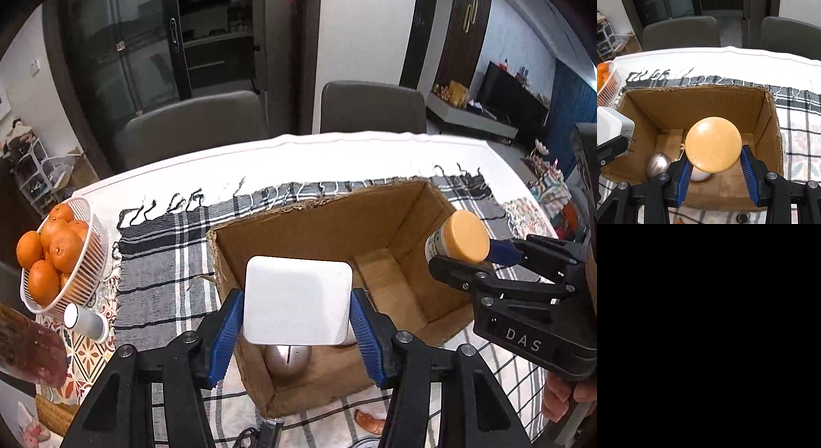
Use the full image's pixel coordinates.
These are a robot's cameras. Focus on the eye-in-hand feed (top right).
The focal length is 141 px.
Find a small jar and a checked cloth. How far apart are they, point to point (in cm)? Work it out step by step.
Small jar: pixel (713, 148), depth ≈ 9.2 cm
Checked cloth: pixel (817, 138), depth ≈ 27.6 cm
Offset across the image ≈ 25.2 cm
Depth offset = 27.6 − 9.2 = 18.4 cm
Distance = √(offset across the image² + depth offset²) = √(25.2² + 18.4²) = 31.2 cm
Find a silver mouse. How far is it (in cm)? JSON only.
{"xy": [658, 164], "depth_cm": 24.6}
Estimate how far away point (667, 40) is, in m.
0.528
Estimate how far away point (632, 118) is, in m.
0.224
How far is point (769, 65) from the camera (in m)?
0.423
